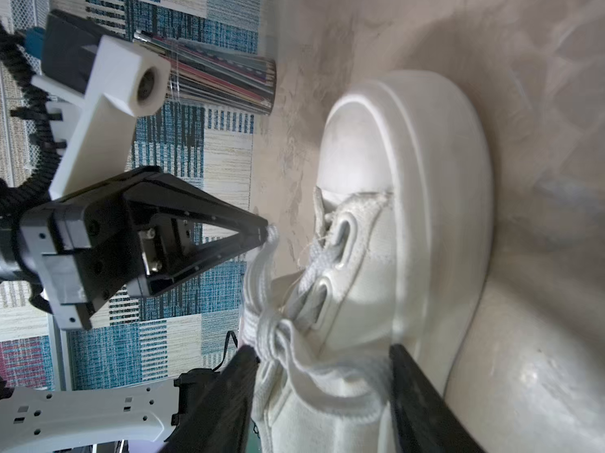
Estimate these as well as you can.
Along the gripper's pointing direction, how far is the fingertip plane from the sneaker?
~0.5 inches.
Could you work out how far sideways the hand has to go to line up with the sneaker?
1.0 inches right.
